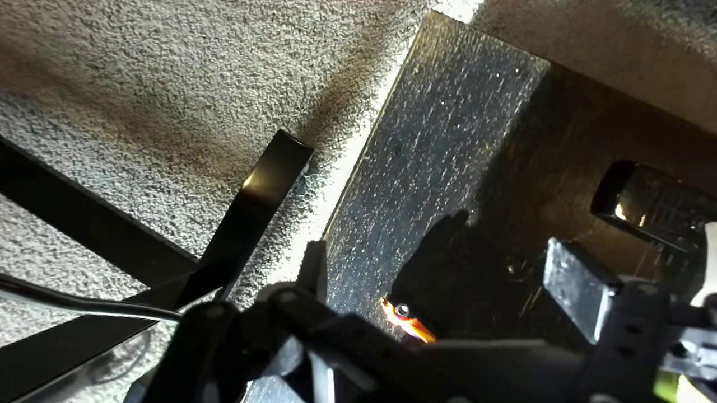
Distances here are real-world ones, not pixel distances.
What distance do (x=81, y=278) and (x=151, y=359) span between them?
0.220 m

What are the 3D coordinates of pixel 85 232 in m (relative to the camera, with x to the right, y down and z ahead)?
(-0.481, 0.049, 0.715)

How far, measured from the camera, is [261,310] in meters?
0.115

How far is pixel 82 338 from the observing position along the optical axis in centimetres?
38.6

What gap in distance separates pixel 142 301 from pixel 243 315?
0.452 metres

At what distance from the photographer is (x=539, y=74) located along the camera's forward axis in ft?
1.206

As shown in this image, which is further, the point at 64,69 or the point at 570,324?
the point at 64,69

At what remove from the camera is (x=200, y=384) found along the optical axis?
0.083m

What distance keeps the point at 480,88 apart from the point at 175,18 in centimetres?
68.9

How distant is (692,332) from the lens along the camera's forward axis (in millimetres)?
111

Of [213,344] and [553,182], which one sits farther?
[553,182]

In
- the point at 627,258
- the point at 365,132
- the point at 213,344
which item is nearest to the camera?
the point at 213,344

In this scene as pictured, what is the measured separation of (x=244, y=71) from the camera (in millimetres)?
794

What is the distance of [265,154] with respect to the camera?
66.6cm

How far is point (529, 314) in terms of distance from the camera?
371 millimetres

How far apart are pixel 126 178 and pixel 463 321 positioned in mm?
737

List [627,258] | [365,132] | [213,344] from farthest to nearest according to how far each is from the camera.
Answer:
1. [365,132]
2. [627,258]
3. [213,344]

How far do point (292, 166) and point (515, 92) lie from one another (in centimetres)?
39.8

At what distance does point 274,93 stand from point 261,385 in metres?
0.564

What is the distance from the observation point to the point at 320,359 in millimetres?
94

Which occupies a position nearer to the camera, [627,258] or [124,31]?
[627,258]

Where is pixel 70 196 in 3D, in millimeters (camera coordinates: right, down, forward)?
(-508, -13, 717)

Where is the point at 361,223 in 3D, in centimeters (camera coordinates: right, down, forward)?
(-0.1, 1.7, 37.9)
